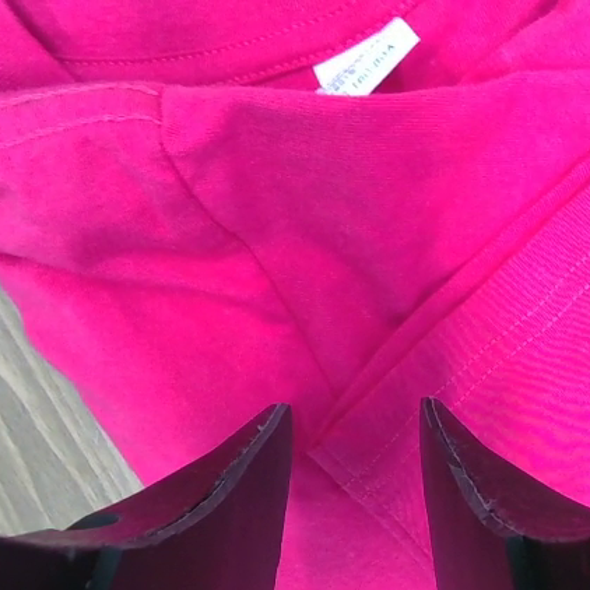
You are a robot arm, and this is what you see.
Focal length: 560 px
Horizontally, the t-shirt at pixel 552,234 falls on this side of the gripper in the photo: right
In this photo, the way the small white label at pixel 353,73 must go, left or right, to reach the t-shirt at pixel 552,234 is right.
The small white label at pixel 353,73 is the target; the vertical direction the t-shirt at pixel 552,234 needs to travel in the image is up.
